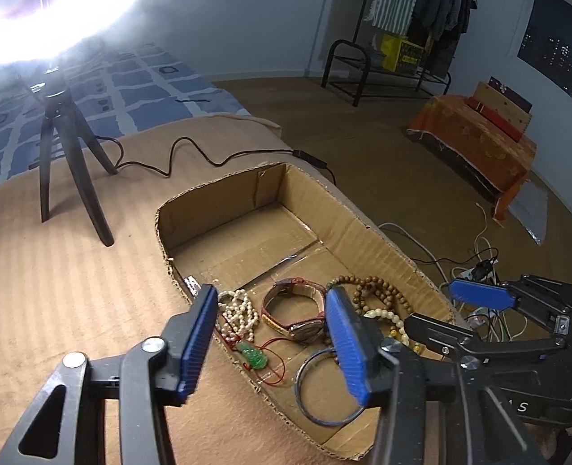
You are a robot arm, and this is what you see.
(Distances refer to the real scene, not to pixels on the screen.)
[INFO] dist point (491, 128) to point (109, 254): 1.681 metres.
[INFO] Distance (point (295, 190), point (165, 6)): 1.411 metres.
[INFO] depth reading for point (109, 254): 0.256 metres.
